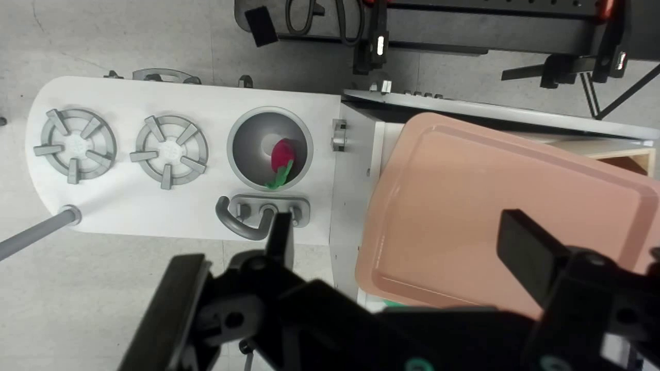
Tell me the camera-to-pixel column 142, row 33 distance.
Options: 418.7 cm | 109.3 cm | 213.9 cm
109.3 cm
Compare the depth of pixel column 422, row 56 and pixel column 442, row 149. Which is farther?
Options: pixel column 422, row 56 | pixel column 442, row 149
pixel column 422, row 56
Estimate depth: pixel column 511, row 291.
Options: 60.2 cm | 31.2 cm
31.2 cm
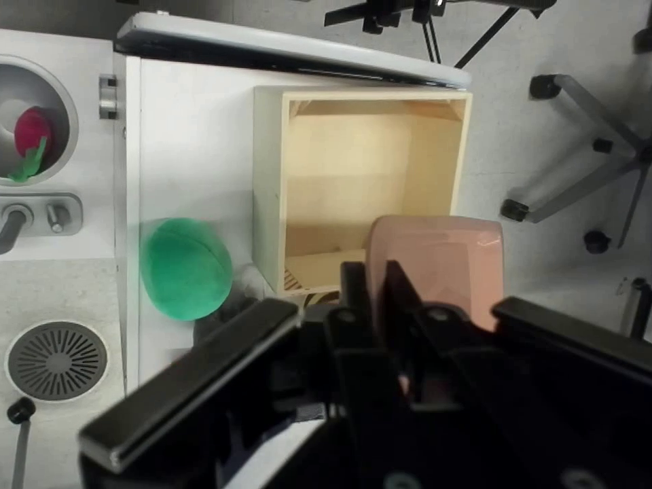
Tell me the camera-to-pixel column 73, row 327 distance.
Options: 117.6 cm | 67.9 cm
117.6 cm
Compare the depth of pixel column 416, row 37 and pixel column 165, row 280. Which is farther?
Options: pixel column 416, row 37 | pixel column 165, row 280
pixel column 416, row 37
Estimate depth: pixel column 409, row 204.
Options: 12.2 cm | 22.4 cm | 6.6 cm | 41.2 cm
41.2 cm
